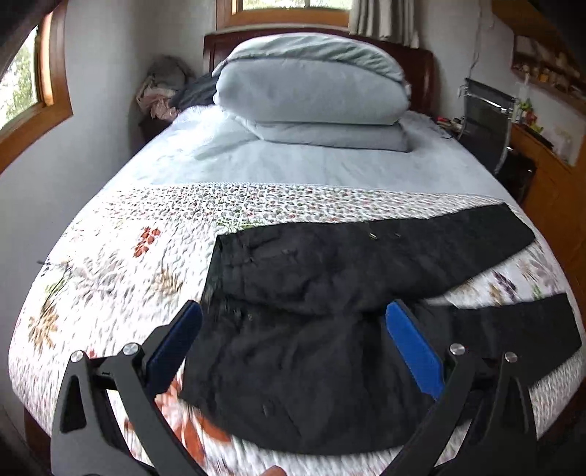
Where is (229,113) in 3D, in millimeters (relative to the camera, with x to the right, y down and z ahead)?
(-294, -574, 861)

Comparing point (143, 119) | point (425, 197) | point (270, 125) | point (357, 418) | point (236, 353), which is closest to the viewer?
point (357, 418)

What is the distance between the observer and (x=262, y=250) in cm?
41.8

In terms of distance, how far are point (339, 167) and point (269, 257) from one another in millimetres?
442

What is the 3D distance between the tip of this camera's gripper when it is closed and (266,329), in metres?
0.204

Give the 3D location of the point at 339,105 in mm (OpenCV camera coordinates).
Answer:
(161, -493, 697)

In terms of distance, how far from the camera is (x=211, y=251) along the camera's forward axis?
41.5 cm

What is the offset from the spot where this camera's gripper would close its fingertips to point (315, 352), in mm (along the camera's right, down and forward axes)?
(28, 119, 152)

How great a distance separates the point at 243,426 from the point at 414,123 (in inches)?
66.17

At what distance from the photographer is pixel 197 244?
16.74 inches

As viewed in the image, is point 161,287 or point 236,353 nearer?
point 236,353

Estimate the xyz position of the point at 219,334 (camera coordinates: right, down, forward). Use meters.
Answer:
(-0.110, 0.135, 0.293)

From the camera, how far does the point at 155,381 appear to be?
2.38 inches

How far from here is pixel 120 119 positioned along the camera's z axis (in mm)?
1064

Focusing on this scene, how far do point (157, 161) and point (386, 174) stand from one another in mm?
834

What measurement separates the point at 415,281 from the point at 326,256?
176 millimetres

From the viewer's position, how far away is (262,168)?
66.3 centimetres

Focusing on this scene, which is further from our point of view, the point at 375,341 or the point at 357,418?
the point at 375,341

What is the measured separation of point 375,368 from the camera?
259 mm

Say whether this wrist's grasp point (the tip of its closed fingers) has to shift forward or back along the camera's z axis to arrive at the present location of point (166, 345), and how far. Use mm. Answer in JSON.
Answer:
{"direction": "back", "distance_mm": 56}

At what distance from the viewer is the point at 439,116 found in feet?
5.008

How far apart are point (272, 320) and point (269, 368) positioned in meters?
0.076

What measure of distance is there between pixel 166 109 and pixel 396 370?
188.2 centimetres

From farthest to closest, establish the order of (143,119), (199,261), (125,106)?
(143,119) > (125,106) > (199,261)

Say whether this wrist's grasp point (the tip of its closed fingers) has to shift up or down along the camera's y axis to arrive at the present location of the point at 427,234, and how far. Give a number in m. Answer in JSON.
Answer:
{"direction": "up", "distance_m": 0.052}

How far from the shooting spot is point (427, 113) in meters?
1.460

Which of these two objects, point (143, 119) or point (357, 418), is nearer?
point (357, 418)
